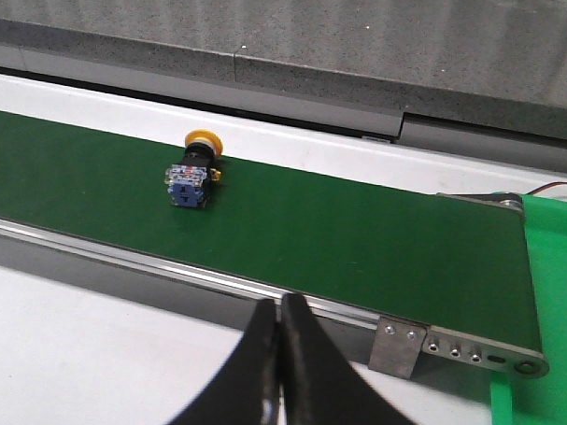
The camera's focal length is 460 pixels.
The difference in camera distance, pixel (334, 86) minus pixel (108, 327), is 0.177 meters.
The difference in camera distance, pixel (360, 161) minus pixel (8, 182), is 0.165 meters.
Measured in 3D, the distance from pixel (8, 182) to pixel (44, 362) is 0.173 meters.
The distance between the lens and pixel (69, 344) is 0.387 meters.
Measured from the camera, pixel (44, 362) is 0.374 meters away.
The estimated depth of pixel (391, 346) from the camera is 0.353 meters.
